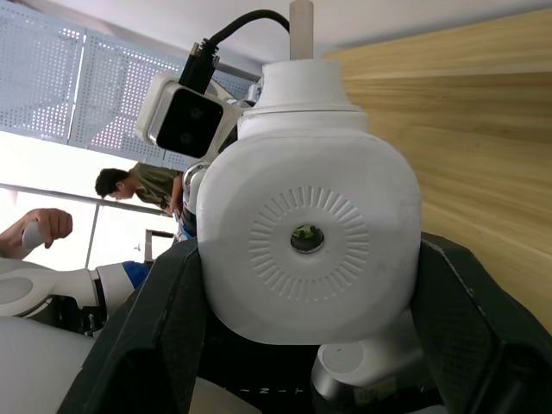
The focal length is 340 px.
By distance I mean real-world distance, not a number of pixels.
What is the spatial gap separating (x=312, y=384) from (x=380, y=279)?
42.0cm

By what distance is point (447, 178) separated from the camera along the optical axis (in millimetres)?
362

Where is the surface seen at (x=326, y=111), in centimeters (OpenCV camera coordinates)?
(1.2, -2.4, 8.4)

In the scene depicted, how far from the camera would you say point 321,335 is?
8.9 cm

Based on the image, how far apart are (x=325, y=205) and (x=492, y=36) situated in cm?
38.0

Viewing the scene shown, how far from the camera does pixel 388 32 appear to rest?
19.92 inches

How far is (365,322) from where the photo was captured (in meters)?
0.087

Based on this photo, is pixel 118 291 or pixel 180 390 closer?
pixel 180 390

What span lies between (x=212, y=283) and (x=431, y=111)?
15.59 inches

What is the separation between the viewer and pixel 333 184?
8.0 cm

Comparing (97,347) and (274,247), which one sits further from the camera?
(274,247)

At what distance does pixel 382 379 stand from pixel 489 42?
0.399 m

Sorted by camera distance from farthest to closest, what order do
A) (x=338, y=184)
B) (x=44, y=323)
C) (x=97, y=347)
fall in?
(x=44, y=323) > (x=338, y=184) > (x=97, y=347)

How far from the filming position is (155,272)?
76 millimetres

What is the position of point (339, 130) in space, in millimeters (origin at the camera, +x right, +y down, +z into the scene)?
(15, -18, 80)

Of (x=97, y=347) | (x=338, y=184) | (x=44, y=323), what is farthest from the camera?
(x=44, y=323)

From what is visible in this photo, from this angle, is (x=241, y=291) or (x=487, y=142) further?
(x=487, y=142)

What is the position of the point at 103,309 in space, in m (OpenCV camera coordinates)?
(-0.173, 0.102, 0.332)

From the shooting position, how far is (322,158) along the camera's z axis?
0.078 meters

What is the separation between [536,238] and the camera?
0.272 m

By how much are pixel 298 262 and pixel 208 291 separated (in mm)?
25

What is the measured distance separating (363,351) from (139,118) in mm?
365

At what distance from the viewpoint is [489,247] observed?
30.7cm
